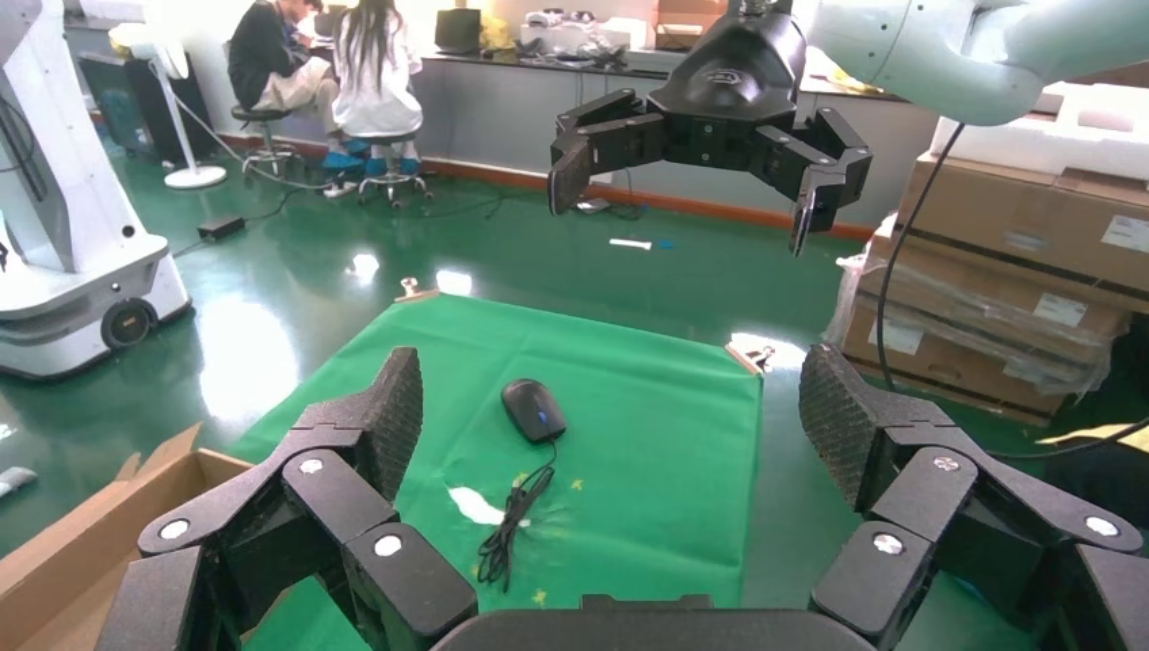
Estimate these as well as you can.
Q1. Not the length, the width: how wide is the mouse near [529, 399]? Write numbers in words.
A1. Fifty-eight millimetres

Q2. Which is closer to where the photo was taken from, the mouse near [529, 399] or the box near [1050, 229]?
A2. The mouse

